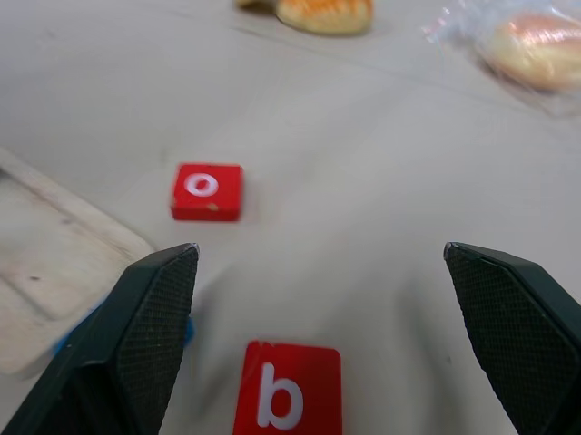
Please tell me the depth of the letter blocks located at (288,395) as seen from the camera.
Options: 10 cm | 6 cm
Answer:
10 cm
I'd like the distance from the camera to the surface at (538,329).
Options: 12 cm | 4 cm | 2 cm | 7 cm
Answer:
7 cm
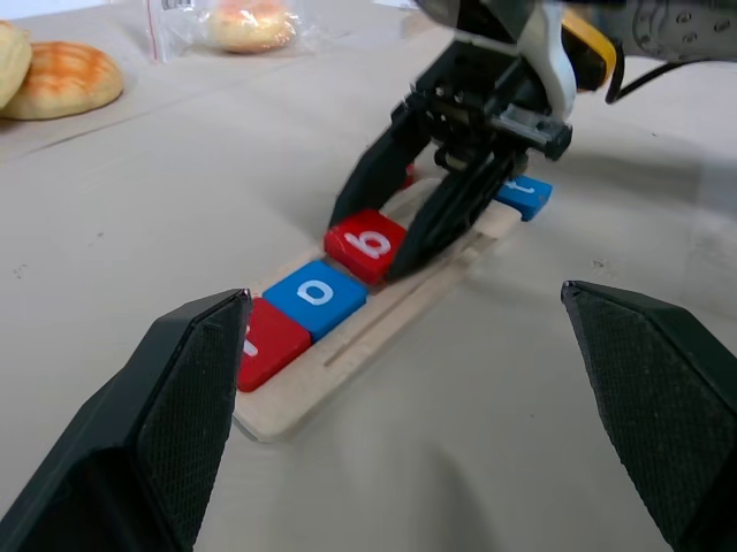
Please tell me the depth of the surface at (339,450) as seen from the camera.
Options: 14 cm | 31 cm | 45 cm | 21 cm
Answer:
14 cm
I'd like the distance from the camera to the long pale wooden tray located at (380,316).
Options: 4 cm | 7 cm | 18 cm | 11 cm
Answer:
18 cm
